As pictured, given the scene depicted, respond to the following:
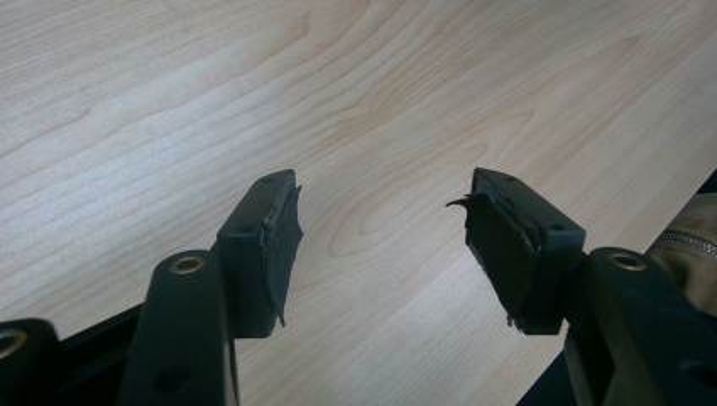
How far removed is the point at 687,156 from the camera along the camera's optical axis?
0.935ft

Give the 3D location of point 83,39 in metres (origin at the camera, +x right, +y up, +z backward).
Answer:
(-0.142, 0.084, -0.188)

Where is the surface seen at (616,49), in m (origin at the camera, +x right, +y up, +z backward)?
(0.208, 0.122, -0.291)

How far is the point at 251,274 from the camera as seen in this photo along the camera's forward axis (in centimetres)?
7.9

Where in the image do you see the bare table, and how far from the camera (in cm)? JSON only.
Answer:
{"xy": [381, 102], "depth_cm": 22.6}

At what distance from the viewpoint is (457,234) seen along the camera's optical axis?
0.717ft

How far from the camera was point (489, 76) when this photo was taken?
252 mm

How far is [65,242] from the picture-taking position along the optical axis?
6.55 inches

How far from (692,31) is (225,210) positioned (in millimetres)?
417

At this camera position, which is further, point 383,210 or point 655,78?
point 655,78

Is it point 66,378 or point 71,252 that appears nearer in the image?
point 66,378

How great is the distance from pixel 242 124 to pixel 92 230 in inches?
3.49

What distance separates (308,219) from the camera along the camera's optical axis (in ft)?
0.65

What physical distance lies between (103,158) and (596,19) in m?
0.36

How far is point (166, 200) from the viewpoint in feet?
0.60

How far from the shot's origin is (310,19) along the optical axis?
22.6cm

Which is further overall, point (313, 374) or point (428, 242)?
point (428, 242)
